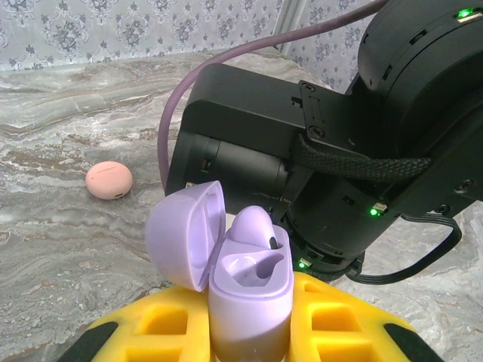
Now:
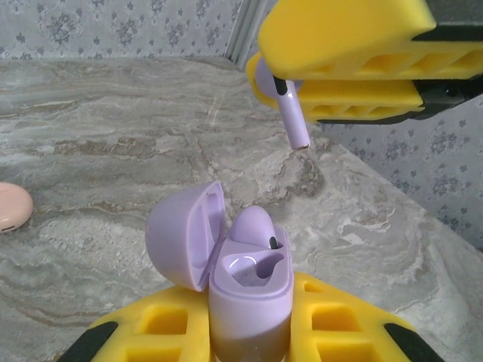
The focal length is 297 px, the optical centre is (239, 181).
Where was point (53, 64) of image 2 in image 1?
[128, 64]
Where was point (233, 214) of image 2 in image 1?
hidden
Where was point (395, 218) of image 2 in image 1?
hidden
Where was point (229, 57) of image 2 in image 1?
[274, 45]
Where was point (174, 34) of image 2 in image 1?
[225, 28]
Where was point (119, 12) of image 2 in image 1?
[179, 13]
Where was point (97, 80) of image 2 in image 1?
[164, 76]
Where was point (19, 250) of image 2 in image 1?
[127, 211]
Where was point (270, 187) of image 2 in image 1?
hidden
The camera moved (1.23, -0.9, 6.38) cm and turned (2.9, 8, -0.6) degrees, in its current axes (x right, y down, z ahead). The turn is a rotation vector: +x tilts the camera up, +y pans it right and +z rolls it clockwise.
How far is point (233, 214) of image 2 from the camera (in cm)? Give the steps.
In image 1: hidden, so can't triangulate
Estimated depth ≈ 36.6 cm
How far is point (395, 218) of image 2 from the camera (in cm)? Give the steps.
In image 1: hidden, so can't triangulate
Estimated depth ≈ 49.6 cm
